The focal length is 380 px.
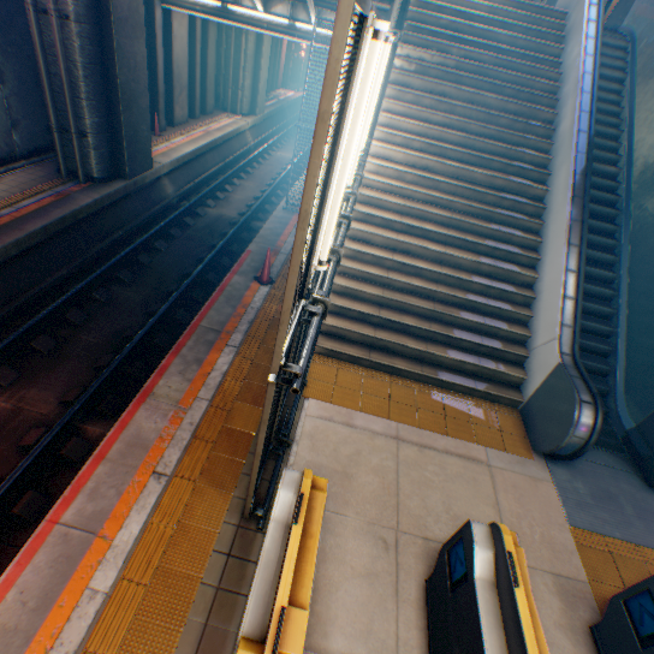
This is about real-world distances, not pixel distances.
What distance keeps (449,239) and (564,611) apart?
21.1 feet

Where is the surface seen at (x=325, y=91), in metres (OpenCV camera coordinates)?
(-0.02, -1.15, 1.97)

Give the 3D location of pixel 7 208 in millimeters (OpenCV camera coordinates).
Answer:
(-7726, -2833, 9055)

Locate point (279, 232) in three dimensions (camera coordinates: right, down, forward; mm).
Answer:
(-1436, -2727, 11419)

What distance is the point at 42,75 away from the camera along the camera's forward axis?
377 inches

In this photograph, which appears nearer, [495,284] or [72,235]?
[495,284]

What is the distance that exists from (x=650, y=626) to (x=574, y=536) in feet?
5.17

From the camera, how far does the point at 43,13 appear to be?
9.06m

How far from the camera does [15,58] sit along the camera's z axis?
10.2 metres

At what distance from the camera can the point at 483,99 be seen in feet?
31.4

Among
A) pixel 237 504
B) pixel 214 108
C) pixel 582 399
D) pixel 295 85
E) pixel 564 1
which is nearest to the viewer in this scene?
pixel 237 504

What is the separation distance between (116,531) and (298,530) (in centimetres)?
239

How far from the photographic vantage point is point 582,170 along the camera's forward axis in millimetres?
8301

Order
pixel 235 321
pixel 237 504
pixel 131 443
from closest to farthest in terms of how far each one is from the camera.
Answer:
1. pixel 237 504
2. pixel 131 443
3. pixel 235 321

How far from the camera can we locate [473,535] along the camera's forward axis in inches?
148

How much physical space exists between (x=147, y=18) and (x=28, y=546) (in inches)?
697

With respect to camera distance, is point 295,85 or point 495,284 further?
point 295,85

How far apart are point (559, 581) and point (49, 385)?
8.63 meters

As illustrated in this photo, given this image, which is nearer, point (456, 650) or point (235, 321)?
point (456, 650)

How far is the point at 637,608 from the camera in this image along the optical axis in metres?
4.07

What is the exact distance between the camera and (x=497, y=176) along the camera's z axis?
347 inches

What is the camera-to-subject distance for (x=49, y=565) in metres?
3.69

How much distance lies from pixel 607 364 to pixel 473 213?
417cm
